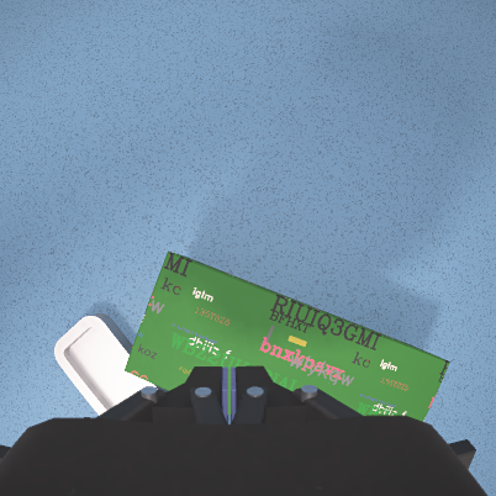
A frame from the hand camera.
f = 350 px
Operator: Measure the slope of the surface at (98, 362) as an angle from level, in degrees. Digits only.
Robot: 0
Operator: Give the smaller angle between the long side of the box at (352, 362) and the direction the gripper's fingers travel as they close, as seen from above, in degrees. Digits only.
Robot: 22
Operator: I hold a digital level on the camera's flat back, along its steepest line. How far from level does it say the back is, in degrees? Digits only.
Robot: 4
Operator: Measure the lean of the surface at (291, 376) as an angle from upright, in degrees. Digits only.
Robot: 90
